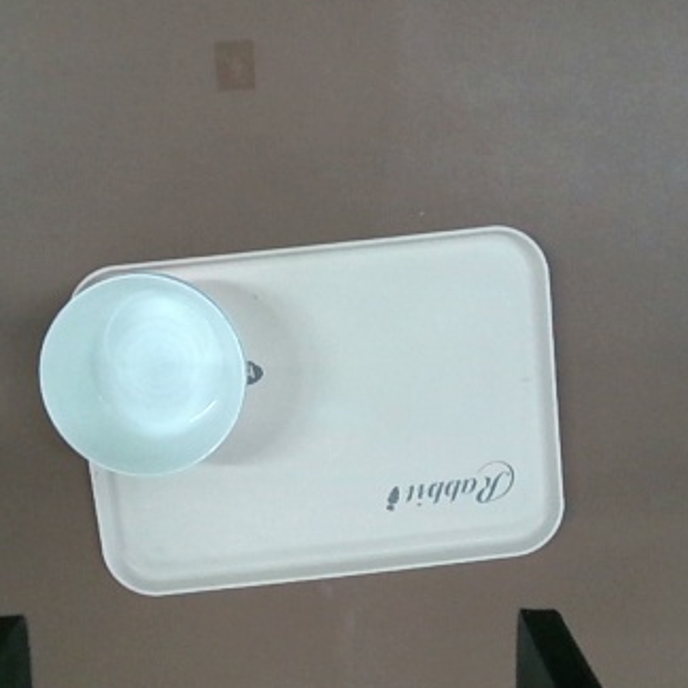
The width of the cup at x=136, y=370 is 118 mm.
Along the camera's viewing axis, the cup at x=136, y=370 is 516 mm out.
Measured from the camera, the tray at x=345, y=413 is 537 mm away.
